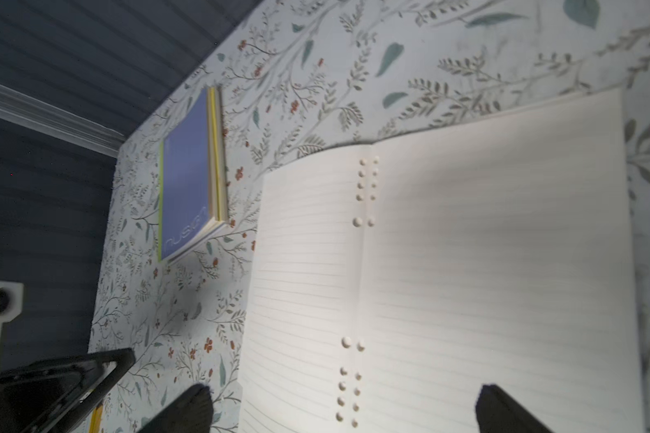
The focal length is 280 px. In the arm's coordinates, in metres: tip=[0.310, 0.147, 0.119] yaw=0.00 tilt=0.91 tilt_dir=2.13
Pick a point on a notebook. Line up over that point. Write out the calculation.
Notebook: pixel (442, 264)
Where the gripper would land: (436, 366)
Error right in the image ≈ 0.008 m
Error up in the image ≈ 0.059 m
Image right, in the arm's axes = (cos(yaw), sin(yaw)) = (cos(0.00), sin(0.00)) = (1.000, 0.000)
Image up, in the arm's axes = (-sin(yaw), cos(yaw)) = (0.000, 1.000)
Move = error right × image right + error up × image up = 0.008 × (1.000, 0.000) + 0.059 × (0.000, 1.000) = (0.008, 0.059) m
New position = tip + move = (0.310, 0.147) + (0.008, 0.059) = (0.318, 0.206) m
Length of the move = √(0.008² + 0.059²) = 0.060 m
Lined up to begin with (within 0.02 m)? 0.060 ≥ 0.02, so no
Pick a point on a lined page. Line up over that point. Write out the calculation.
Lined page: pixel (497, 274)
Where the gripper would land: (436, 366)
Error right in the image ≈ 0.039 m
Error up in the image ≈ 0.051 m
Image right, in the arm's axes = (cos(yaw), sin(yaw)) = (cos(0.00), sin(0.00)) = (1.000, 0.000)
Image up, in the arm's axes = (-sin(yaw), cos(yaw)) = (0.000, 1.000)
Move = error right × image right + error up × image up = 0.039 × (1.000, 0.000) + 0.051 × (0.000, 1.000) = (0.039, 0.051) m
New position = tip + move = (0.310, 0.147) + (0.039, 0.051) = (0.349, 0.198) m
Length of the move = √(0.039² + 0.051²) = 0.064 m
Lined up to begin with (within 0.02 m)? 0.064 ≥ 0.02, so no
